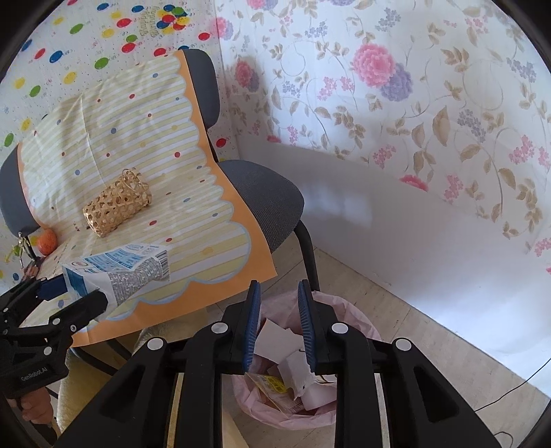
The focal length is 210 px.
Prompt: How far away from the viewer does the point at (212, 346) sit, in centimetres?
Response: 6.6 centimetres.

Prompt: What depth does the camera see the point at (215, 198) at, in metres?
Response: 0.344 metres.

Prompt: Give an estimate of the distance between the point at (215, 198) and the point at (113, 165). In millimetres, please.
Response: 320 millimetres.

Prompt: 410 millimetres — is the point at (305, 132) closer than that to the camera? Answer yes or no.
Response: No.

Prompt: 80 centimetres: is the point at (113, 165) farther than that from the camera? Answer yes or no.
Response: No.

